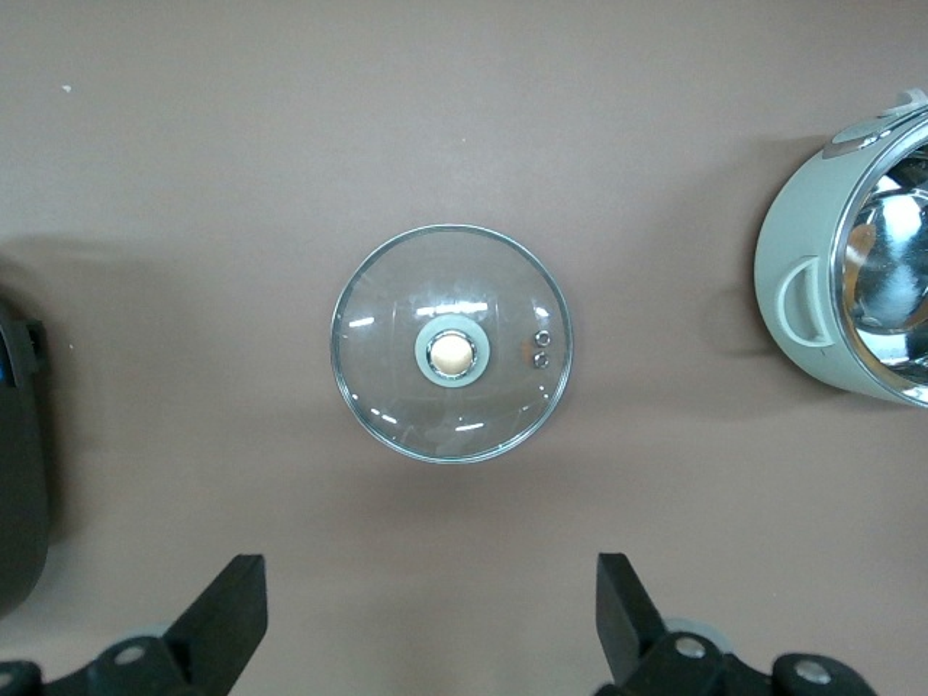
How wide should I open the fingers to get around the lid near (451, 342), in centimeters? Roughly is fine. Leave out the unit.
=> 24
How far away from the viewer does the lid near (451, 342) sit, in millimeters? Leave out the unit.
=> 520
